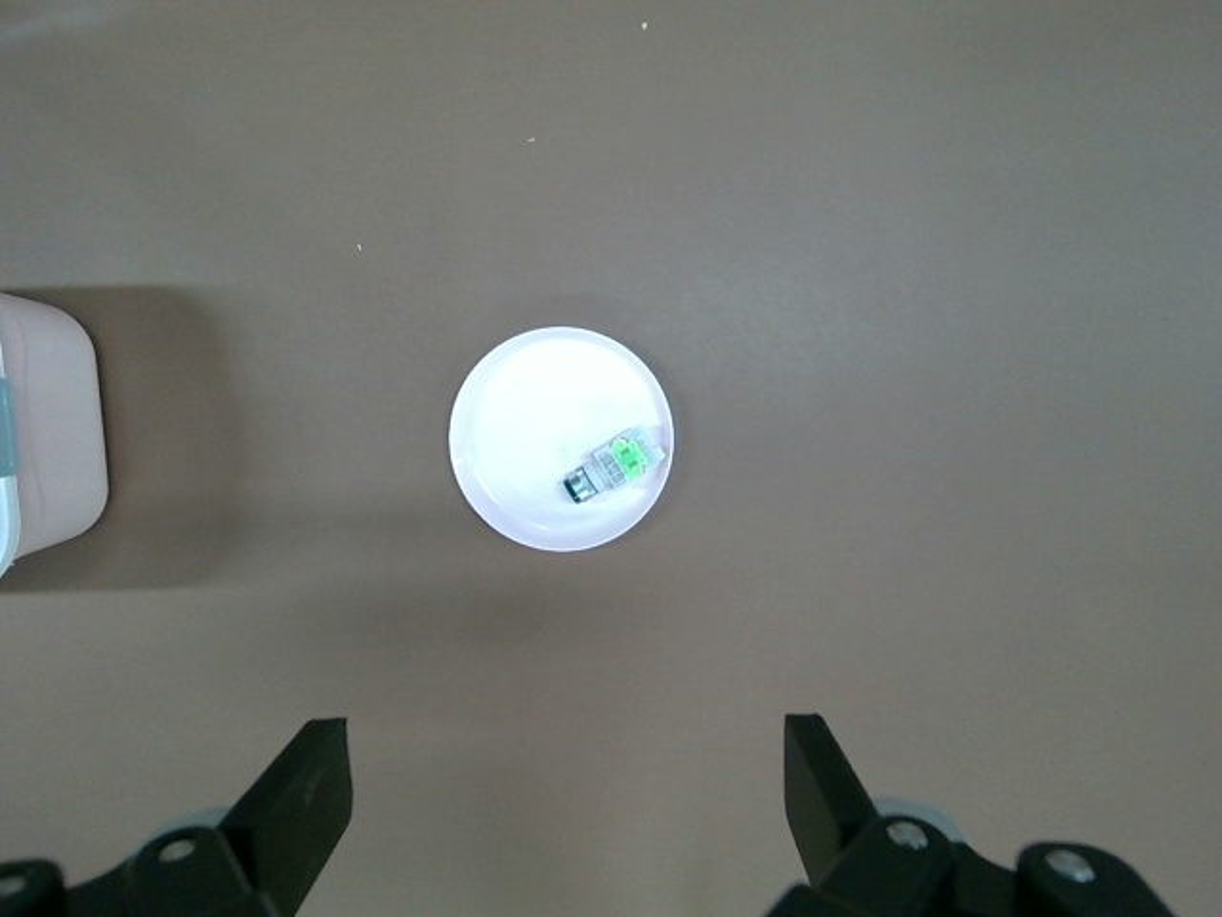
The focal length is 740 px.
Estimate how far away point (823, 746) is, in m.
0.130
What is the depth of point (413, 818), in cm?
65.6
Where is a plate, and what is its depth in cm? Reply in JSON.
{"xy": [554, 392], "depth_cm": 61.3}
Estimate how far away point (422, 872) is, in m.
0.661
